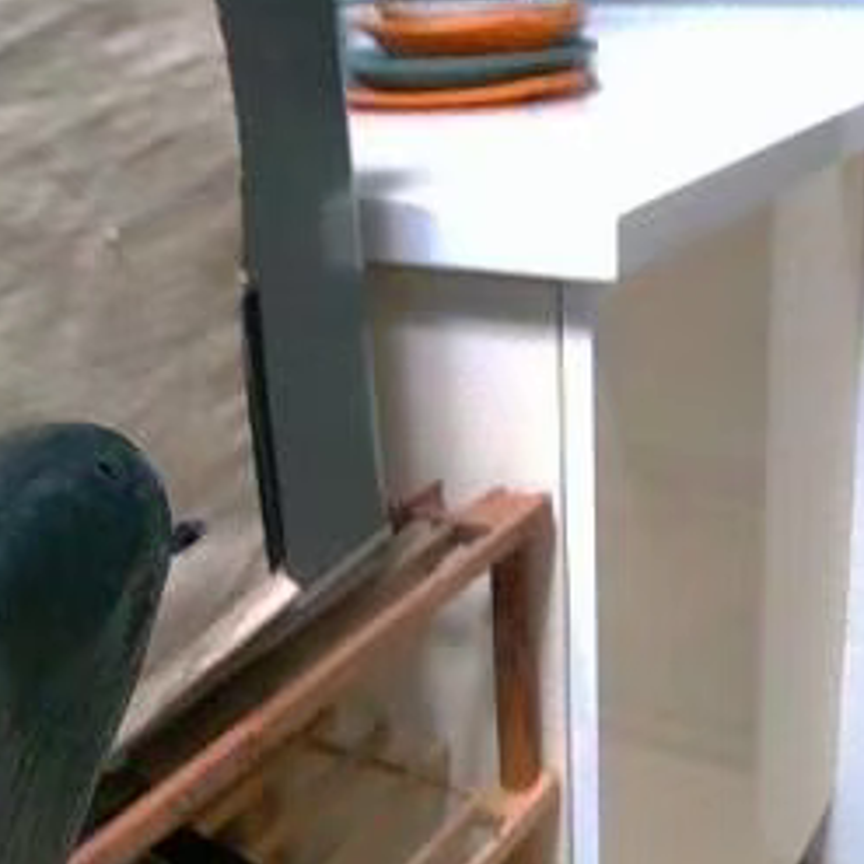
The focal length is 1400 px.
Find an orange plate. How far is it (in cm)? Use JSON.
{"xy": [529, 22], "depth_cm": 94.8}
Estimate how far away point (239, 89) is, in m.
0.528
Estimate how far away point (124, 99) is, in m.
0.478
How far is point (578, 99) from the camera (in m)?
0.962
